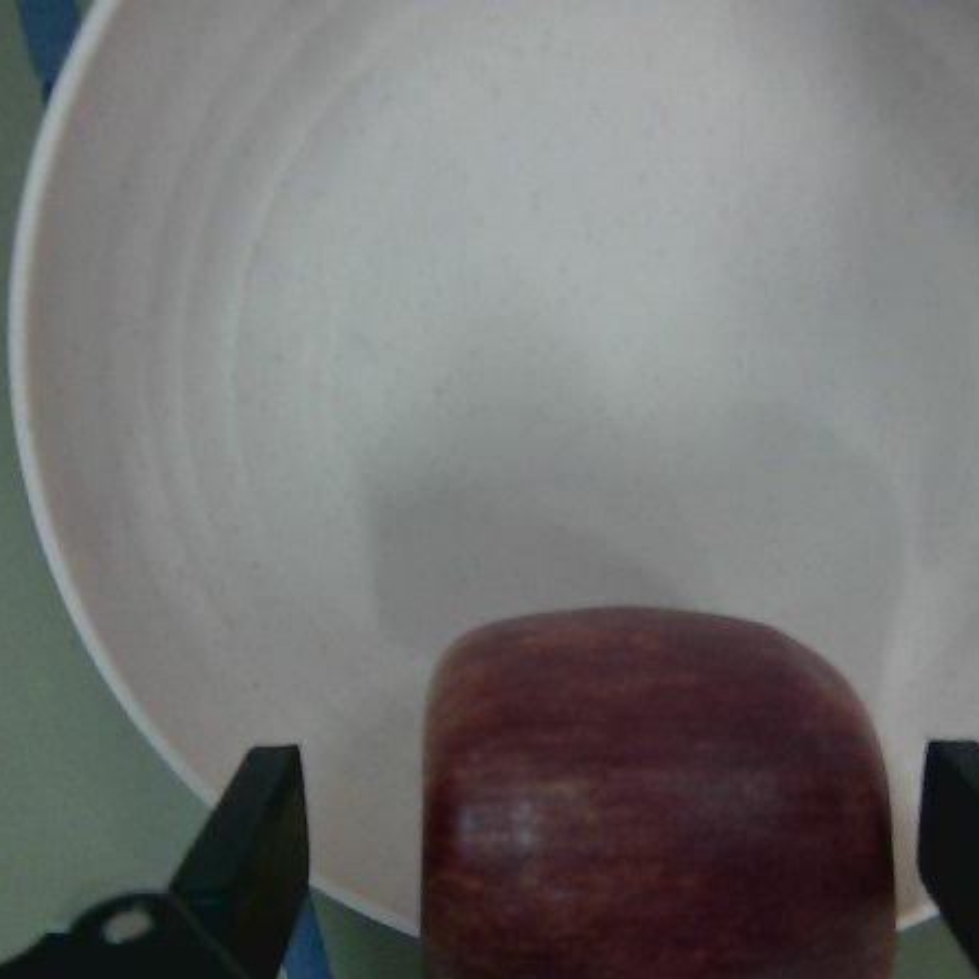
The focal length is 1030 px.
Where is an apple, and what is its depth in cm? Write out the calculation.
Position in the image: (658, 855)
Endpoints: (425, 828), (890, 828)
Span in pixels = 890 - 425 = 465 px
Physical span ~ 5.9 cm
Distance = focal length * physical span / span in pixels = 1030 * 5.9 / 465 = 13.1 cm
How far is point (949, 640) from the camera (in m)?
0.19
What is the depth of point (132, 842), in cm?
21.9
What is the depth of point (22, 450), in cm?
16.0
